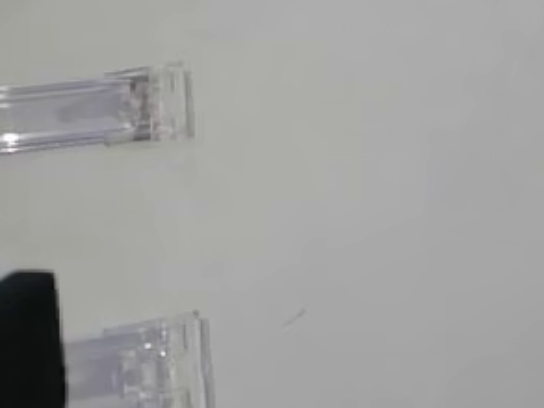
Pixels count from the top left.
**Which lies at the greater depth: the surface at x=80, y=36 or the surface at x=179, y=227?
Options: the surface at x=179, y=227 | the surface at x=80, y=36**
the surface at x=80, y=36

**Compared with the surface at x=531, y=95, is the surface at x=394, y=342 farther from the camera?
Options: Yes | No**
No

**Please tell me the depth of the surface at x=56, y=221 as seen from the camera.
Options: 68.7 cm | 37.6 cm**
37.6 cm

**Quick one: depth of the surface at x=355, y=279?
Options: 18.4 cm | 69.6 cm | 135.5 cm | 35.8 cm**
35.8 cm

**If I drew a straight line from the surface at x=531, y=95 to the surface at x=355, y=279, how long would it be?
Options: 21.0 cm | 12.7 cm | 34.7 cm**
12.7 cm

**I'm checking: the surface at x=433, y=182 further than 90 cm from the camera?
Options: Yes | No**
No

